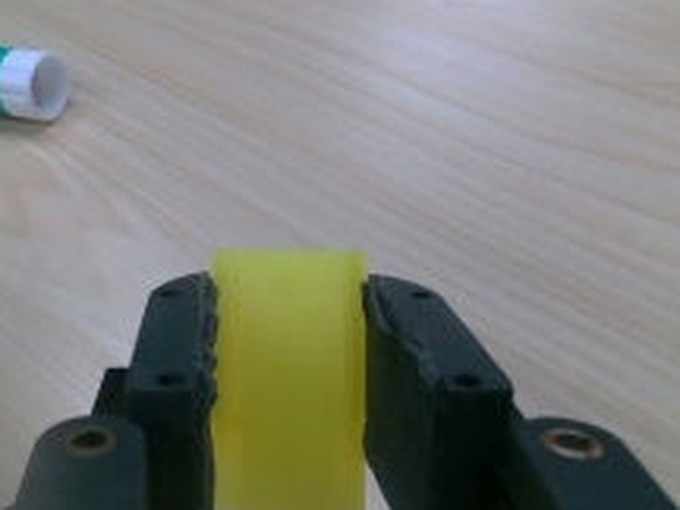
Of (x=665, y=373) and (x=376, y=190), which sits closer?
(x=665, y=373)

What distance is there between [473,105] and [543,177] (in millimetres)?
40

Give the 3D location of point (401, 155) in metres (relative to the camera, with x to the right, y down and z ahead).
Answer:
(0.019, -0.032, 0.233)

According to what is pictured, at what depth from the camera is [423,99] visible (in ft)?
0.825

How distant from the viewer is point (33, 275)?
0.202m

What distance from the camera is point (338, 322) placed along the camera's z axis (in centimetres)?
9.9

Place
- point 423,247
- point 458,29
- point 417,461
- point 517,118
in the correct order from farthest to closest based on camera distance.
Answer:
point 458,29, point 517,118, point 423,247, point 417,461

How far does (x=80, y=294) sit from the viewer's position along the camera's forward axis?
19.7 cm

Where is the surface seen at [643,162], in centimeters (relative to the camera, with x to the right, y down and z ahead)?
(9.1, -2.8, 22.8)

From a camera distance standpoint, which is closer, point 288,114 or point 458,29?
point 288,114

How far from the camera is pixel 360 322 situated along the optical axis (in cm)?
10.1

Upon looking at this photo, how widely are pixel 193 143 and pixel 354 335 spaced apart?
159 millimetres

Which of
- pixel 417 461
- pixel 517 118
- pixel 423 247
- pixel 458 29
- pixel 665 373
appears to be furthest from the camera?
pixel 458 29

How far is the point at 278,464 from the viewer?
0.093 m

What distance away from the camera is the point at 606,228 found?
21.1 centimetres

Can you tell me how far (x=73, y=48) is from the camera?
11.12 inches

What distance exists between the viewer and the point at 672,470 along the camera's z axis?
0.164 m

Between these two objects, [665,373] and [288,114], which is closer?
[665,373]

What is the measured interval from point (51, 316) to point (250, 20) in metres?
0.159

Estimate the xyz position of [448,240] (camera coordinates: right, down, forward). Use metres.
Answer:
(0.031, -0.004, 0.209)

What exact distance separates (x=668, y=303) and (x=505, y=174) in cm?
6.0

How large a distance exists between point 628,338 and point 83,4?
0.263 meters

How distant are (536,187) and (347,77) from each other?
0.272 feet
